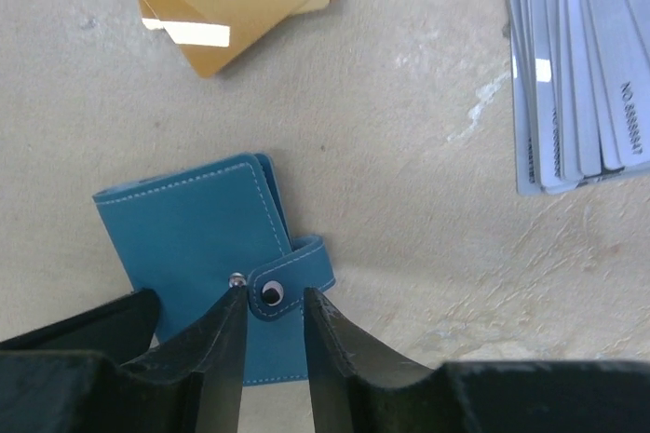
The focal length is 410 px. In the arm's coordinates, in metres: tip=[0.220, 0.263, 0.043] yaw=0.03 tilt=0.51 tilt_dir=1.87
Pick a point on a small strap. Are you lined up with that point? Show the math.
Small strap: pixel (301, 271)
Going straight down, the gripper lands at: (279, 286)
Offset right in the image ~ 0.007 m
Offset up in the image ~ 0.004 m
Image right, in the arm's axes = (cos(yaw), sin(yaw)) = (cos(0.03), sin(0.03)) = (1.000, 0.030)
Image up, in the arm's axes = (-sin(yaw), cos(yaw)) = (-0.030, 1.000)
Move = offset right * image right + offset up * image up = 0.007 * (1.000, 0.030) + 0.004 * (-0.030, 1.000) = (0.007, 0.004) m
Goal = tip + move = (0.220, 0.263) + (0.007, 0.004) = (0.227, 0.267) m
Length of the move = sqrt(0.007**2 + 0.004**2) = 0.008 m
Lined up (within 0.02 m)? 0.008 < 0.02, so yes
